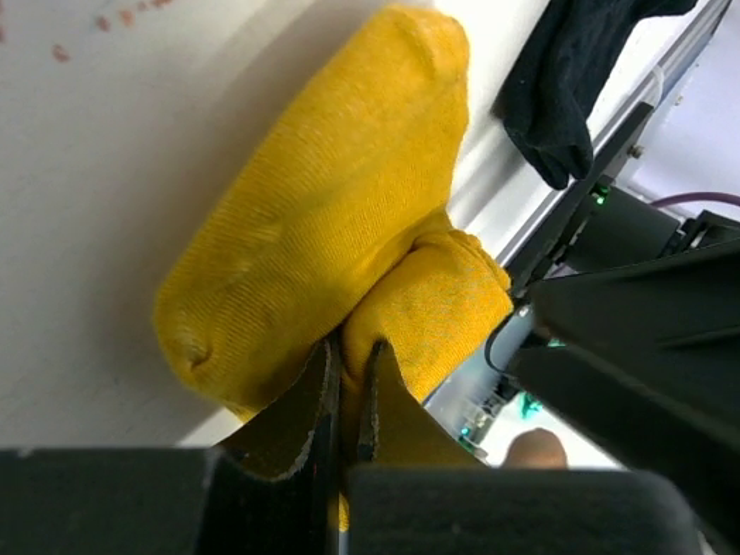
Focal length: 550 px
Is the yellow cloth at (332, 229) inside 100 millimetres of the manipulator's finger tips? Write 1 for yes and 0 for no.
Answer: 1
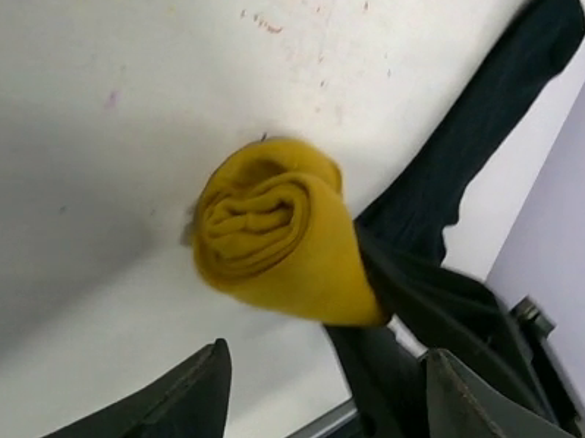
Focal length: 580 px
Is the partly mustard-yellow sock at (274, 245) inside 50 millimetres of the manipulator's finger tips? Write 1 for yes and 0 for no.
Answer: 1
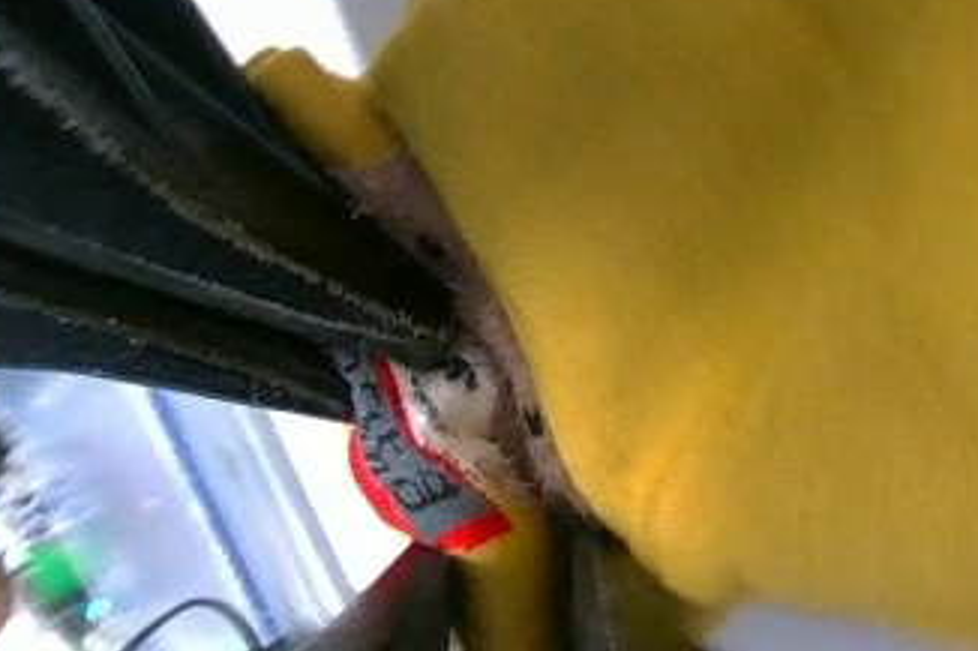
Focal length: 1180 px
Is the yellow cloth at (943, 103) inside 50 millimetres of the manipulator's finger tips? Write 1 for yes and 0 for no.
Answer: 0
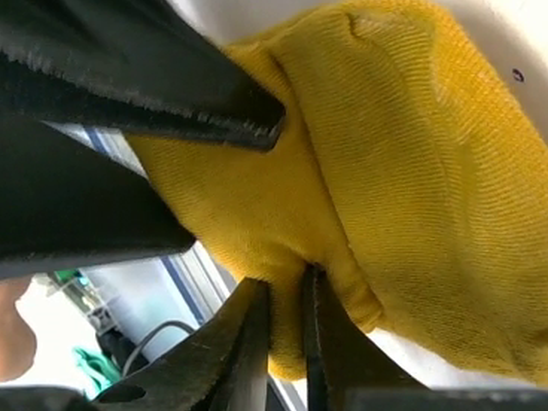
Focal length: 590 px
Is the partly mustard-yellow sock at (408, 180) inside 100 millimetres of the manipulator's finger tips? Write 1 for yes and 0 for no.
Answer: 1
